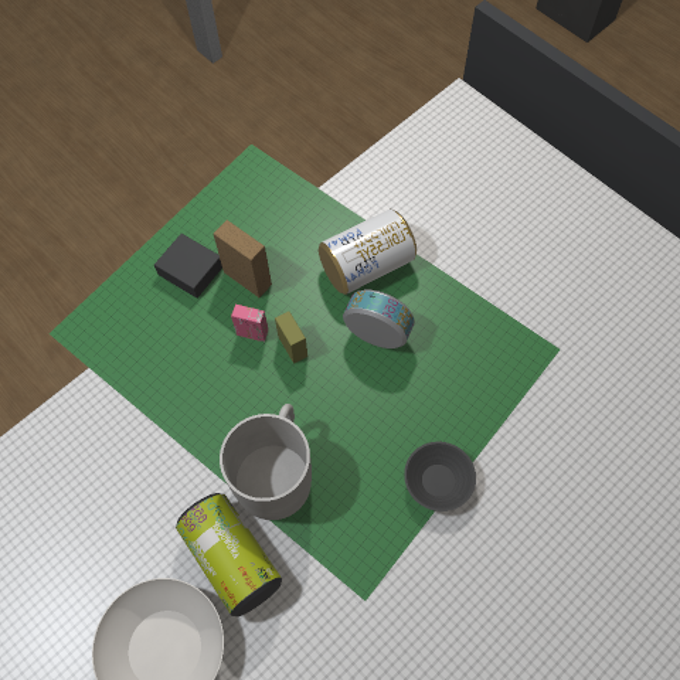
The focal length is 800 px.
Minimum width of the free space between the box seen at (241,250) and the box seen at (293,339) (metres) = 0.06
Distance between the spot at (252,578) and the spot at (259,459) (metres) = 0.16
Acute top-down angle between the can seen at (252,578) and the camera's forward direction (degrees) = 34
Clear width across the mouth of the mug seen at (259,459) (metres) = 0.09
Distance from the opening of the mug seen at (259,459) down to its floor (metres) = 0.09
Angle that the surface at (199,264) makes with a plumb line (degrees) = 90
